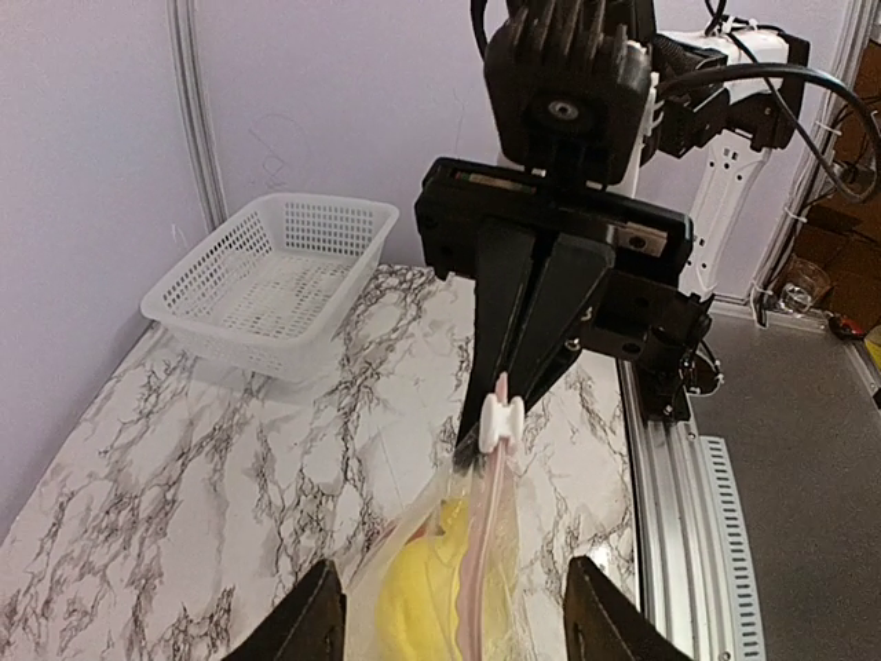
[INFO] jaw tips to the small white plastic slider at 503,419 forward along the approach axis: 0.041 m
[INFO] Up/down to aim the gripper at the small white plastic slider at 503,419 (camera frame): up
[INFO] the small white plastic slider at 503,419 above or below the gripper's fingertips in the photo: above
